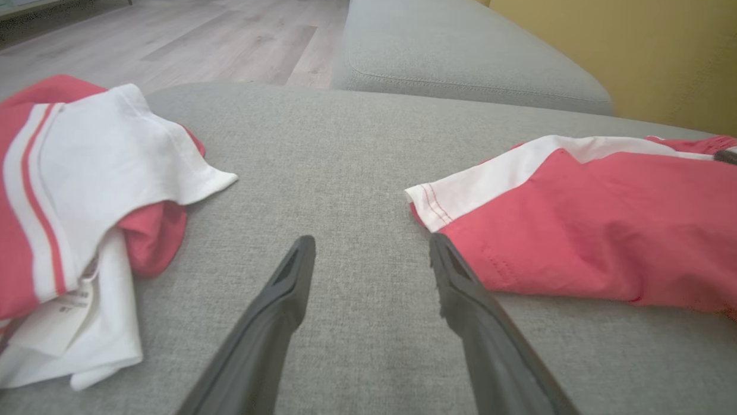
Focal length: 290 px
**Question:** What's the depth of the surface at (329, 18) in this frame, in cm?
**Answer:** 229.1 cm

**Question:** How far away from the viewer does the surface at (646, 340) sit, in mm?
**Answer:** 136 mm

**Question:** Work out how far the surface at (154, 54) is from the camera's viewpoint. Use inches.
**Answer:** 55.8 in

